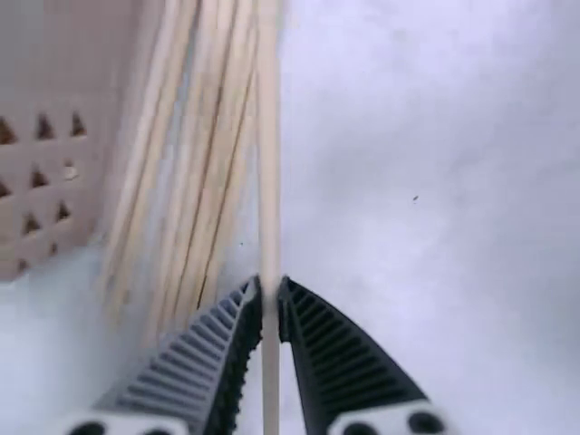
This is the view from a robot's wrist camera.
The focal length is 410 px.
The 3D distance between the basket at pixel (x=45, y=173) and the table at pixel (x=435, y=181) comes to 13.8 cm.
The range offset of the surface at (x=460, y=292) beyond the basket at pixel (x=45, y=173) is 4.6 cm.
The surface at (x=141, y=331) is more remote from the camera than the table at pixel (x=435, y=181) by 3.9 cm.
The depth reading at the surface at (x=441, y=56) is 15.2 cm.
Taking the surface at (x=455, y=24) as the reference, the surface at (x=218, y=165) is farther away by 2.4 cm.
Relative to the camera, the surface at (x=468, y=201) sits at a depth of 16.4 cm.
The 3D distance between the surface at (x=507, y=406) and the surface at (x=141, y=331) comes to 17.3 cm.
